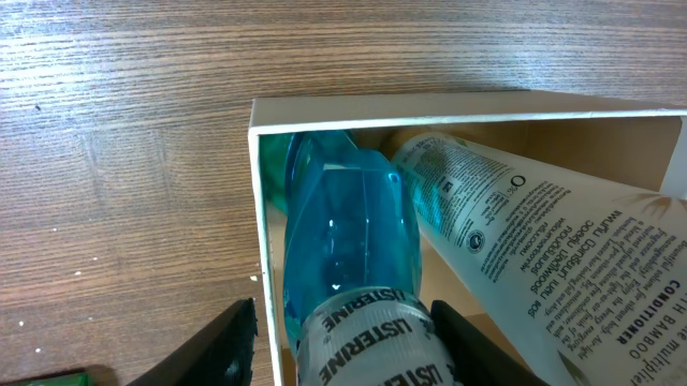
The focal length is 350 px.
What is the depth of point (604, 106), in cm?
14.3
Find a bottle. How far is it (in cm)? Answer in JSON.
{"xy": [559, 241], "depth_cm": 10.0}
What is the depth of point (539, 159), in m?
0.23
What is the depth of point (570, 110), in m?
0.13
